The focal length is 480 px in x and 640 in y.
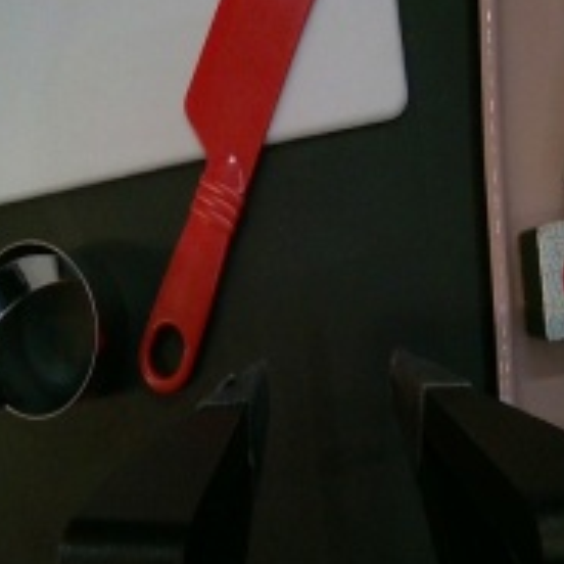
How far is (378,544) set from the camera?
0.702 feet

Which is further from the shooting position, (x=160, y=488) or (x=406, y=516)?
(x=406, y=516)

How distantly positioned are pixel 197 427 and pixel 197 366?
0.405 feet

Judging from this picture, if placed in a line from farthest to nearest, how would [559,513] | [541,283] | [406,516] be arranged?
1. [406,516]
2. [541,283]
3. [559,513]

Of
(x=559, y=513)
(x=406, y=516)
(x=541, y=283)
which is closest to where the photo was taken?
(x=559, y=513)

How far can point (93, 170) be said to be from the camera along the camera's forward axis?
0.757 feet

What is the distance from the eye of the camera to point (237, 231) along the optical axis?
0.226 metres

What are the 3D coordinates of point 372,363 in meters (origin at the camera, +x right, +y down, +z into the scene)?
(0.042, 0.028, 0.218)

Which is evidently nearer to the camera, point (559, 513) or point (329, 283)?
point (559, 513)

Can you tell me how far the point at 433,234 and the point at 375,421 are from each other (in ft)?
0.228

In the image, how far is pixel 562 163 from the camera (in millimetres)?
211

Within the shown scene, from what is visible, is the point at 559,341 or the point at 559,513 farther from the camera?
the point at 559,341

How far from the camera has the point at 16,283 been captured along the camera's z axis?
18.6 centimetres

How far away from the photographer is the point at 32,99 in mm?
235

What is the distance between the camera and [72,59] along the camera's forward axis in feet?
0.766

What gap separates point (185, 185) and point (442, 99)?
12.2 centimetres

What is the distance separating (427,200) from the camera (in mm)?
218

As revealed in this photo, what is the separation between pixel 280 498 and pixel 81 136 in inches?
6.19

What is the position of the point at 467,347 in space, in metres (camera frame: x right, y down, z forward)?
(0.085, 0.022, 0.214)

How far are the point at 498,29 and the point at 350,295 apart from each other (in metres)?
0.111

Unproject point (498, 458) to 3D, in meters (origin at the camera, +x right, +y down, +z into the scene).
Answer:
(0.039, 0.023, 0.082)

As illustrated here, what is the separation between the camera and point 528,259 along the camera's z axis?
20.0 cm

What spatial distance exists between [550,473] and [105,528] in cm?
7.2
